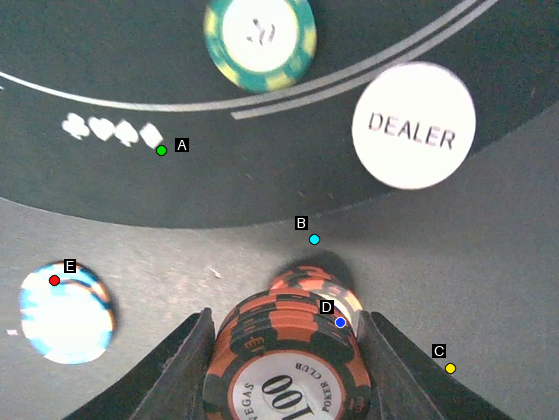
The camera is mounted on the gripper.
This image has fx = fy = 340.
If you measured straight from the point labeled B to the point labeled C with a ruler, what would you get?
3.5 in
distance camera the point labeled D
3.4 in
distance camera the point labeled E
6.1 in
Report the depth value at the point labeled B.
5.9 in
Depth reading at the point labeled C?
6.2 in
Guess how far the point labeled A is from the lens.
5.6 in
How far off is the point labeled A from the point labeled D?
4.0 in
